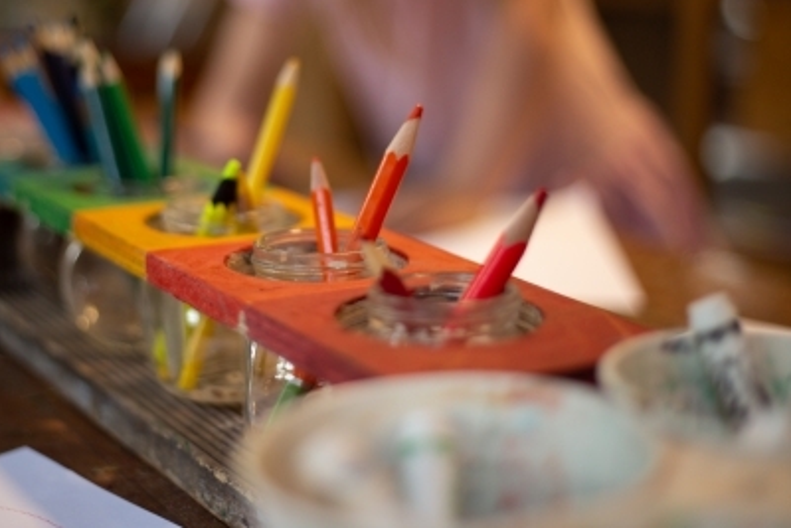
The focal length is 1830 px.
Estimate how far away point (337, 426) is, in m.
0.60
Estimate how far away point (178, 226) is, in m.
0.86
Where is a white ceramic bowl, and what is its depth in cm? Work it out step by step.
Position in the image: (491, 471)
Edges: (238, 459), (657, 451)
Size in pixels = sqrt((657 - 238)^2 + (459 - 451)^2) = 419 px
Physical size ≈ 13.9 cm
Distance from the camera = focal length * physical size / size in pixels = 1830 * 13.9 / 419 = 60.7 cm
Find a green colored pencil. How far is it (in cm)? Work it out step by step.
Position in the image: (97, 111)
Edges: (84, 40), (117, 190)
Size in pixels = sqrt((117 - 84)^2 + (190 - 40)^2) = 154 px
Physical size ≈ 7.9 cm
Distance from the camera = focal length * physical size / size in pixels = 1830 * 7.9 / 154 = 93.9 cm
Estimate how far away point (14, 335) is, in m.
0.98
